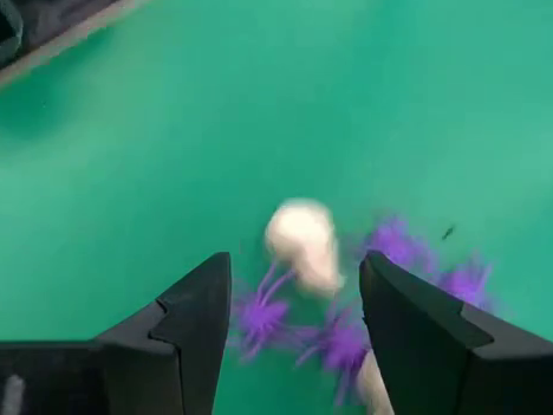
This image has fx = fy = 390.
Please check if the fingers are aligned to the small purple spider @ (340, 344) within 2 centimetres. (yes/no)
no

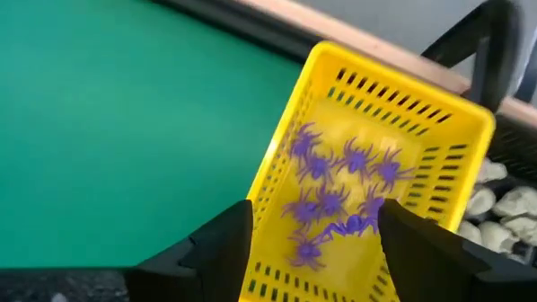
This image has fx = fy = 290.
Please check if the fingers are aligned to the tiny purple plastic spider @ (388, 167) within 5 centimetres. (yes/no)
no

